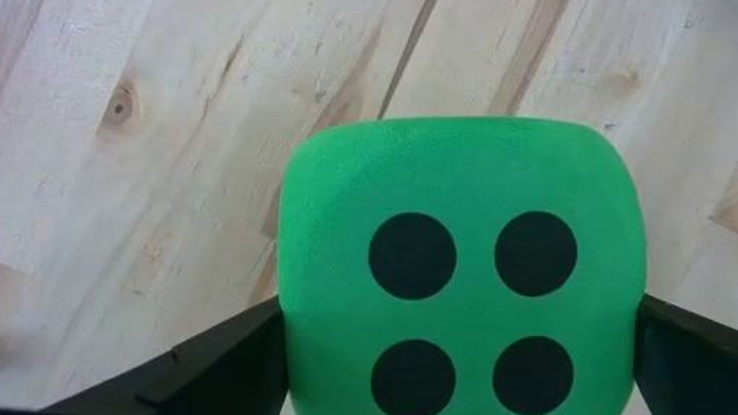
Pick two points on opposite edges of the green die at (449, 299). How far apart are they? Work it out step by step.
Physical size ≈ 7.2 cm
Edges: (280, 299), (639, 299)
Size in the image = 639 - 280 = 359 px
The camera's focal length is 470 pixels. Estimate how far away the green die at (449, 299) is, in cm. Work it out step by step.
Distance from the camera = focal length · physical size / size in the image = 470 · 7.2 / 359 = 9.4 cm
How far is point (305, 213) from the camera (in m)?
0.09
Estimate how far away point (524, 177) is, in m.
0.09
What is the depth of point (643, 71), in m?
0.17
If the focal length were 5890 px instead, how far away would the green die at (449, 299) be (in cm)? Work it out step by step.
Distance from the camera = focal length · physical size / size in the image = 5890 · 7.2 / 359 = 118.1 cm
